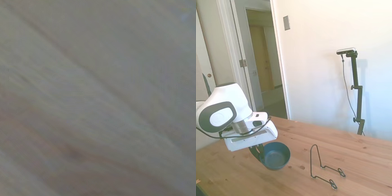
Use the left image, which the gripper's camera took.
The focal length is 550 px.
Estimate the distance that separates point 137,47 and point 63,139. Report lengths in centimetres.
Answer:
About 5.4 cm
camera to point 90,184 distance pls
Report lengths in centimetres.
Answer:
About 24.0 cm
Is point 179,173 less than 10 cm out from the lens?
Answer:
No
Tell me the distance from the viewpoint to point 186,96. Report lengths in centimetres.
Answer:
About 25.2 cm
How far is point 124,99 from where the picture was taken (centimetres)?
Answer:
About 24.7 cm
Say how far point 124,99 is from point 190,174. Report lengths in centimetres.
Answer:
About 4.4 cm
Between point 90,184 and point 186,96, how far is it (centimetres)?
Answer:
About 5.9 cm
